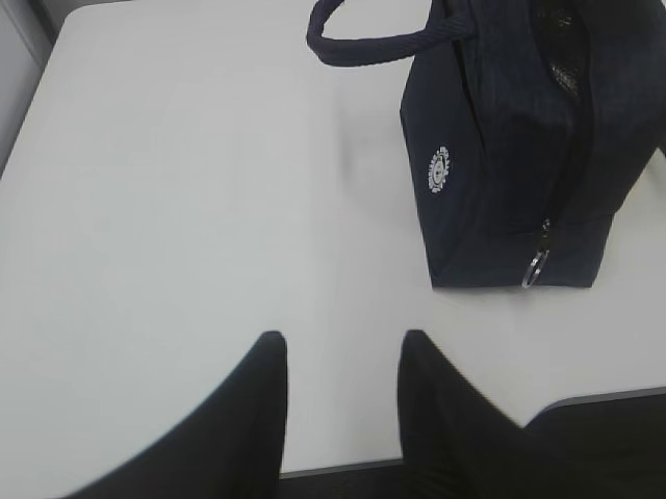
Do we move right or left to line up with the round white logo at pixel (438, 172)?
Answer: Right.
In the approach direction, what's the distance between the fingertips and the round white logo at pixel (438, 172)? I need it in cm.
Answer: About 27.8 cm.
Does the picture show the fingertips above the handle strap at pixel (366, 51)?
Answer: No.
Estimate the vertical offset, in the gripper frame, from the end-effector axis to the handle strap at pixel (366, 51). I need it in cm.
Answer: Up 6.3 cm.
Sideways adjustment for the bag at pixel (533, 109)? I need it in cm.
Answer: Right 10.4 cm.
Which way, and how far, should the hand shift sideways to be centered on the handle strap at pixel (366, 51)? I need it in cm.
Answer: Right 1.7 cm.
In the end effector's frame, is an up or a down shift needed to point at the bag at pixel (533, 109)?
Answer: Up.
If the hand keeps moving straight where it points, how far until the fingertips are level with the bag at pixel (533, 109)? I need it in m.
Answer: About 0.181 m.
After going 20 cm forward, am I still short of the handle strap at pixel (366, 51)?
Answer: Yes.
